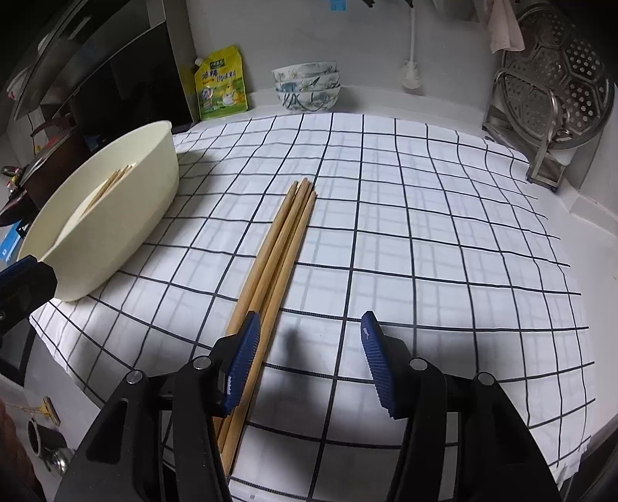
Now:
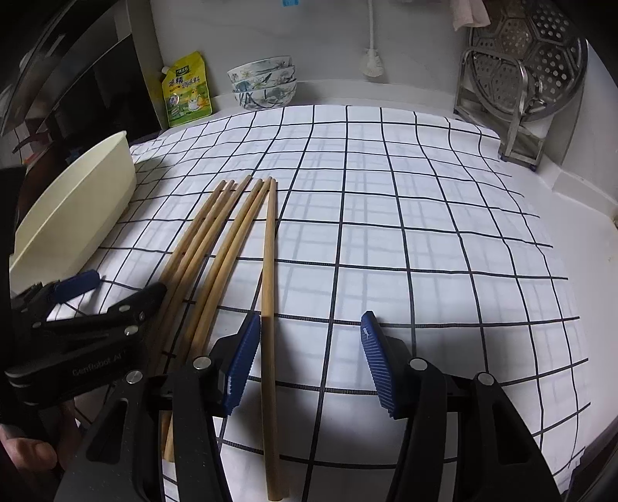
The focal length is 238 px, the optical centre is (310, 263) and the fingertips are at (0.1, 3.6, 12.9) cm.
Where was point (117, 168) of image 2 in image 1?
[164, 158]
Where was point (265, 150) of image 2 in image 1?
[321, 155]
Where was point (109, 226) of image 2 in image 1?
[155, 221]
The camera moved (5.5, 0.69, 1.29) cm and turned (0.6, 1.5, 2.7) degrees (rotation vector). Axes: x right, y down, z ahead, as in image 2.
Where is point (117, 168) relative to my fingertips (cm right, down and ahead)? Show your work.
Same point in image 1: (164, 158)
Lens distortion: too large to triangulate
Estimated depth ~ 18.6 cm
Right of the camera ~ -21.9 cm
Down from the camera ~ -10.8 cm
From the fingertips = (right, down, depth) - fingertips = (-21.9, -10.8, 18.6) - (0.1, 3.6, 12.9) = (-22.0, -14.4, 5.7) cm
Between the fingers? no
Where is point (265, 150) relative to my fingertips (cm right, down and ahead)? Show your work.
Same point in image 1: (321, 155)
Lens distortion: too large to triangulate
Estimated depth ~ 26.4 cm
Right of the camera ~ -5.5 cm
Down from the camera ~ -13.9 cm
From the fingertips = (right, down, depth) - fingertips = (-5.5, -13.9, 26.4) - (0.1, 3.6, 12.9) = (-5.6, -17.5, 13.5) cm
Between the fingers? no
